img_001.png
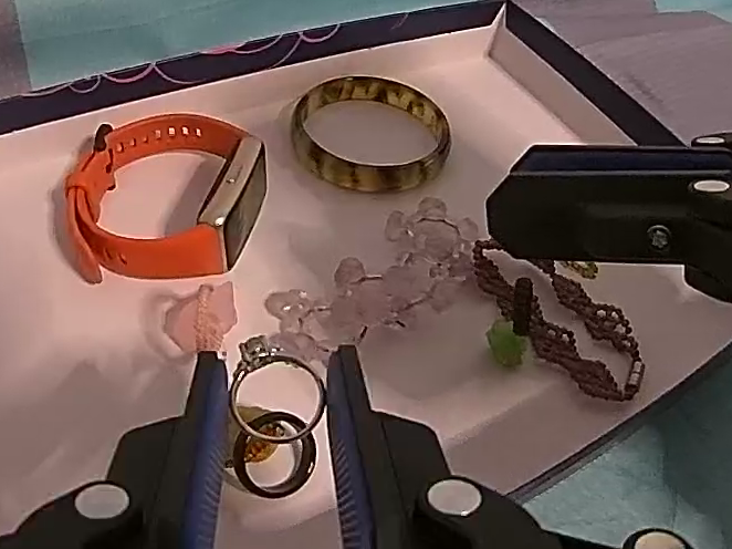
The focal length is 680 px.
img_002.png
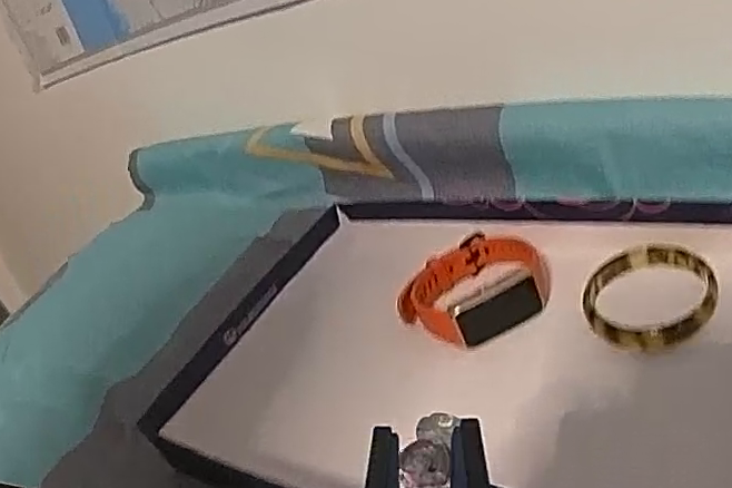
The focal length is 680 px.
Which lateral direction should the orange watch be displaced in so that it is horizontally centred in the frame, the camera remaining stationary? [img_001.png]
right
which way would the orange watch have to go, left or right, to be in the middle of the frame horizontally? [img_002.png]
left
